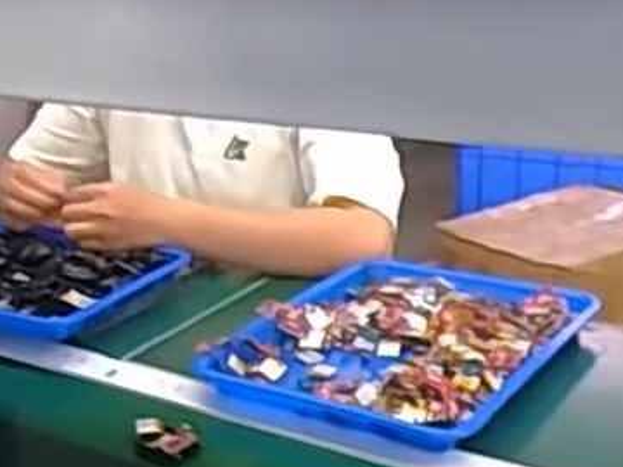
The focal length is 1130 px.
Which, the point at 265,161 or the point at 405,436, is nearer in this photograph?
the point at 405,436

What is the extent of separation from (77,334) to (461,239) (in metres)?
1.59

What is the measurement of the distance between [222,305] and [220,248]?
7.5cm

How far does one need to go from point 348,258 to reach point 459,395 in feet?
1.00

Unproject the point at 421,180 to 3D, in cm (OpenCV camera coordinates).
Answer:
(23.3, -11.2, 260.5)

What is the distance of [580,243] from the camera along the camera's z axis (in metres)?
2.43

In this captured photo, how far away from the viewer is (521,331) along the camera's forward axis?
0.99m

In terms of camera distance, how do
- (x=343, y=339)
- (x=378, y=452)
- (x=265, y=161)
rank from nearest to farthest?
(x=378, y=452)
(x=343, y=339)
(x=265, y=161)

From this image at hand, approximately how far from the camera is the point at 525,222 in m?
2.56

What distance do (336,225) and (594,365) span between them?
28.3 centimetres

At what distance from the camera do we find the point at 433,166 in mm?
2606

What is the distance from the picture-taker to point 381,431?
858 mm

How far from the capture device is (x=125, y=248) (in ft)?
3.77

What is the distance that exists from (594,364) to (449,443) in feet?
0.80

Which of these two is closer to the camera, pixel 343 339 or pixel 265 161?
pixel 343 339

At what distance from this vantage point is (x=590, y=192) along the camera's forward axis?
2.74m

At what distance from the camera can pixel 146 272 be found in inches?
43.85

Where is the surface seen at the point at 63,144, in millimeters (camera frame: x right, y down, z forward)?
(-311, -113, 1405)

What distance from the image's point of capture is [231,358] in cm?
95.5

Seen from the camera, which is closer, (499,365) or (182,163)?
(499,365)

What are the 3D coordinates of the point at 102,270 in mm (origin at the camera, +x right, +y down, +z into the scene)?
(-205, 36, 1097)

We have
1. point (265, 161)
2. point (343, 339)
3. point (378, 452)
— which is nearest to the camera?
point (378, 452)

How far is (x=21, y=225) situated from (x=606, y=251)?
1448 mm
